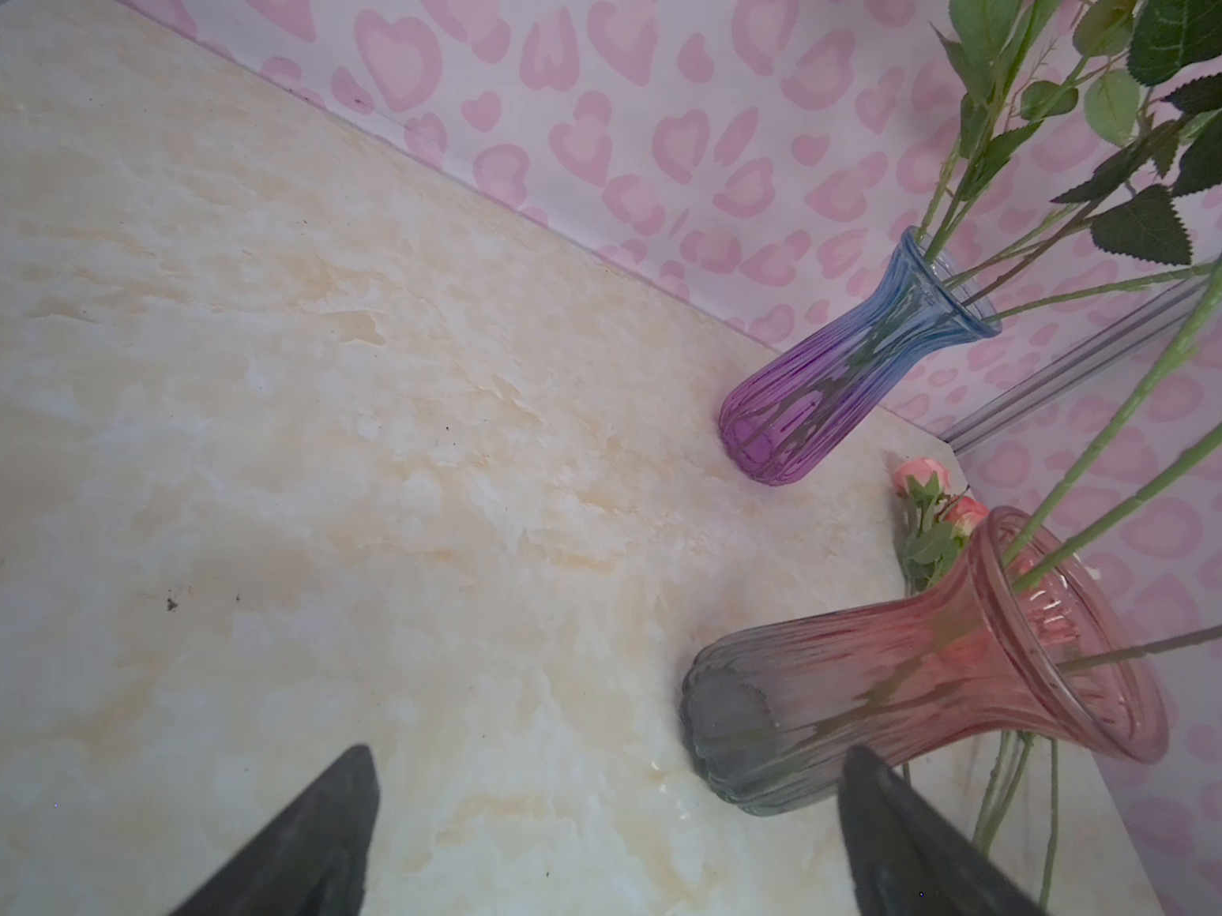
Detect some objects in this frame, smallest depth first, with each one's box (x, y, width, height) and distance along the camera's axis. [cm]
- pink glass vase: [681, 508, 487, 307], 29.9 cm
- blue purple glass vase: [719, 228, 280, 258], 48.3 cm
- pink artificial flower: [942, 496, 47, 40], 63.6 cm

